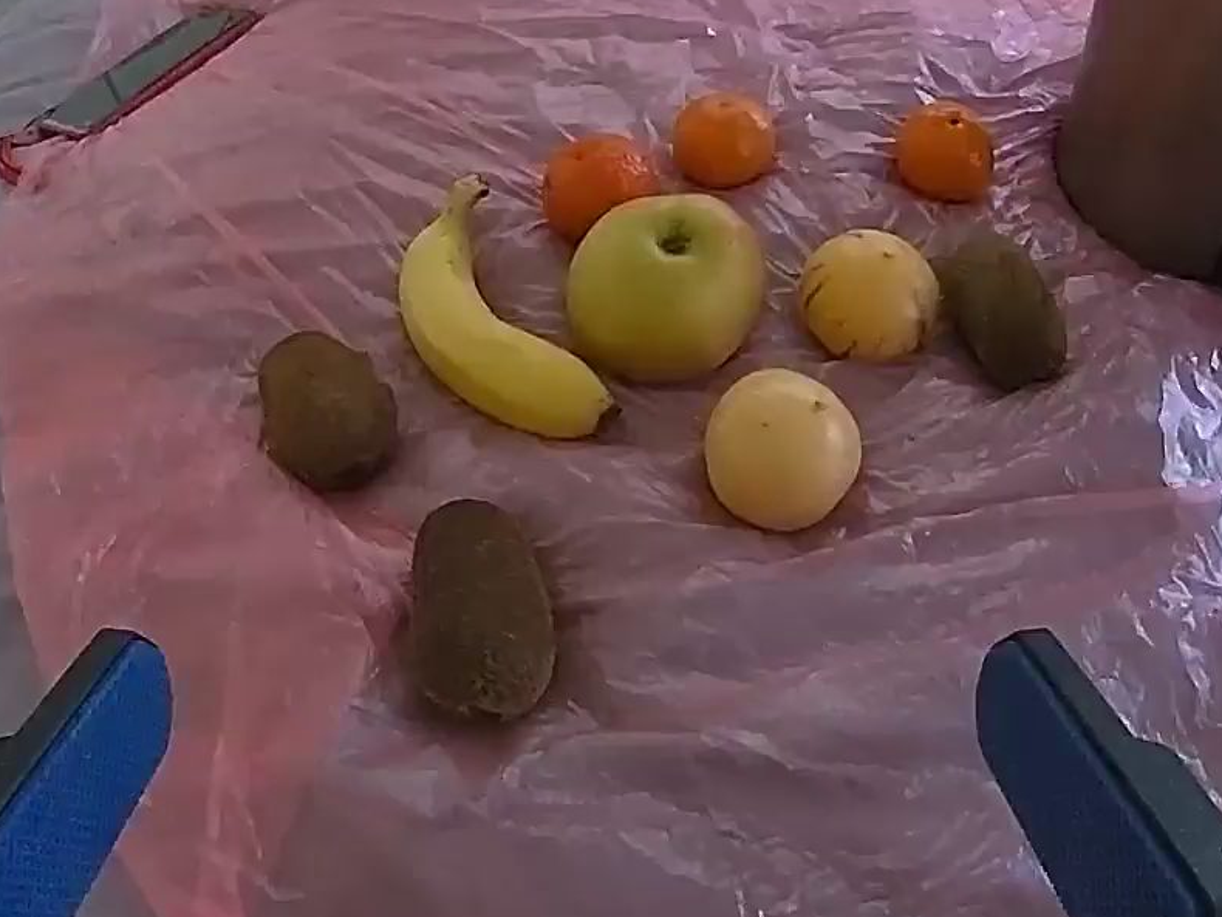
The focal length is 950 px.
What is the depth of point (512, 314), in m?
0.366
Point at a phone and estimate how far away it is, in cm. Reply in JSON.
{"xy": [187, 42], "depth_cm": 58.8}
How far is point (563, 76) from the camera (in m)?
0.453
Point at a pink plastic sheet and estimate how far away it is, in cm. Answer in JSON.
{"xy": [737, 872], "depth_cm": 19.9}
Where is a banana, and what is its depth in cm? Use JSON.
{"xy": [514, 376], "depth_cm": 32.5}
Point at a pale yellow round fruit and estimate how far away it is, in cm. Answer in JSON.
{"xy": [780, 439], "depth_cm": 28.2}
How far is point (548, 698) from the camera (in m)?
0.258
